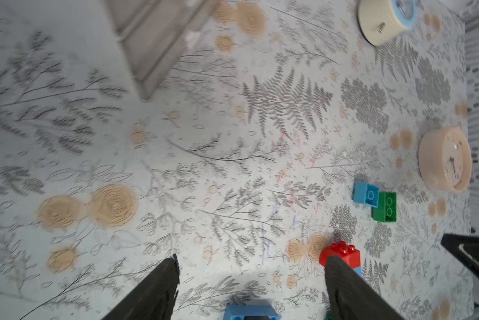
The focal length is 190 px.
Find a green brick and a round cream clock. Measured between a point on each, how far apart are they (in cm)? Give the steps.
Green brick: pixel (384, 214), depth: about 31.0 cm
Round cream clock: pixel (386, 9), depth: about 29.8 cm
Difference in the image plane: about 30.7 cm
Depth difference = 31.0 - 29.8 = 1.2 cm
Distance = sqrt(difference in the image plane^2 + depth difference^2) = sqrt(30.7^2 + 1.2^2) = 30.7 cm
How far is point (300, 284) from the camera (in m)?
0.27
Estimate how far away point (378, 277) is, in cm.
33.0
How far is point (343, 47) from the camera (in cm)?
32.1
